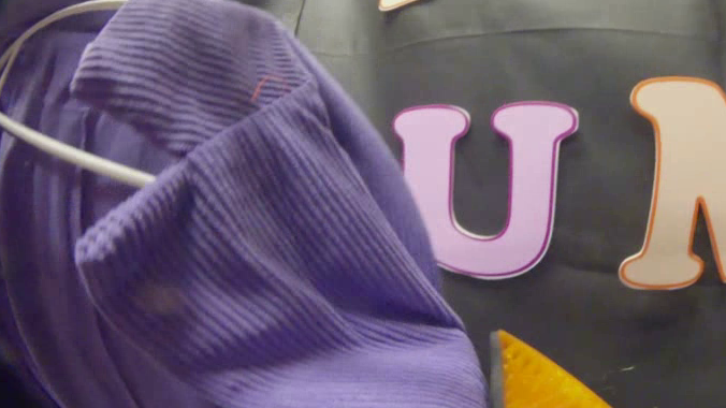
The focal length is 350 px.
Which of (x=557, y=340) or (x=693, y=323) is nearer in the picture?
(x=693, y=323)

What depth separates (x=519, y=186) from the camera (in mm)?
432

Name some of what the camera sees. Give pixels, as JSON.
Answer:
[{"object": "white hanger", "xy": [53, 142]}]

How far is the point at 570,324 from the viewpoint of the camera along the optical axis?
38.3 centimetres

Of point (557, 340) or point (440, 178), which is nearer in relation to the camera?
point (557, 340)

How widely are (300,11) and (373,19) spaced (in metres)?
0.237

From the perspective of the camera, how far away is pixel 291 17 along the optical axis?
0.729 metres

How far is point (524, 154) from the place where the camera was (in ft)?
1.381

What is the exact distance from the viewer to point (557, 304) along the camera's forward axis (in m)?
0.397

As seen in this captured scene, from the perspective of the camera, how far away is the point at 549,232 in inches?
15.89

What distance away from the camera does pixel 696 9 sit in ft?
0.738

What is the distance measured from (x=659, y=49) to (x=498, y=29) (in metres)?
0.254

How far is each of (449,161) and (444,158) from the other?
13mm

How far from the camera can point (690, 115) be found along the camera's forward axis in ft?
0.790

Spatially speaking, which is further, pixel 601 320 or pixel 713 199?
pixel 601 320

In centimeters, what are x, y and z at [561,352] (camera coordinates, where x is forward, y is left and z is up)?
(39.1, -26.5, -25.2)

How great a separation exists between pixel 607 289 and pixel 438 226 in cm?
27.8

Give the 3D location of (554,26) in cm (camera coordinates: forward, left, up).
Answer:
(37.8, -25.6, 30.0)
